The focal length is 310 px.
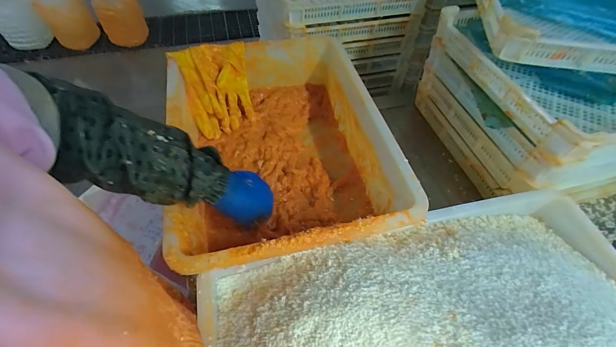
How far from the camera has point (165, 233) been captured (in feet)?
1.427

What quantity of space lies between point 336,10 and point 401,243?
0.709 m

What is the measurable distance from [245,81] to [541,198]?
0.652 metres

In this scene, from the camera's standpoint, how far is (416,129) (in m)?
0.849

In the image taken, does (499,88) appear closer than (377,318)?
No

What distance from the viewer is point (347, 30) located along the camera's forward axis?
3.040ft

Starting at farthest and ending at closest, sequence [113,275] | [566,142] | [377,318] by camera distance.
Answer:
[566,142] > [377,318] > [113,275]

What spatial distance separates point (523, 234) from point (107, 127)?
62.6cm

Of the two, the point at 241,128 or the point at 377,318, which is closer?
the point at 377,318

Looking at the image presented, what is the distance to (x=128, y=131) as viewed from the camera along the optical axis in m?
0.384

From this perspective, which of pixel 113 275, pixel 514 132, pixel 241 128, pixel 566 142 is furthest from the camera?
pixel 241 128

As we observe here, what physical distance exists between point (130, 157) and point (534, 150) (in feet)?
2.070

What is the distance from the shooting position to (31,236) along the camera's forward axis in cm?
20.1

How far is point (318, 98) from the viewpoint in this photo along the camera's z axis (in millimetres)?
844

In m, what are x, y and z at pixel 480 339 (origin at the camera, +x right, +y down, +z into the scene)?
(0.181, 0.174, 0.325)

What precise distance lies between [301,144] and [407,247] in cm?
38.3

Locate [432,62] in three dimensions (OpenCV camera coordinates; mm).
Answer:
(319, -283, 794)

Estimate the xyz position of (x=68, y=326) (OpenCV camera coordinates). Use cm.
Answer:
(-13.8, 8.8, 17.9)

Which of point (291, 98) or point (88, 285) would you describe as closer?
point (88, 285)

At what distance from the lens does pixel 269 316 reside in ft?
1.249

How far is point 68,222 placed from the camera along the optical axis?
0.782 feet

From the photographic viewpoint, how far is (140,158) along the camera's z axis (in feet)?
1.280

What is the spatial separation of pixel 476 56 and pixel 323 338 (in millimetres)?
629
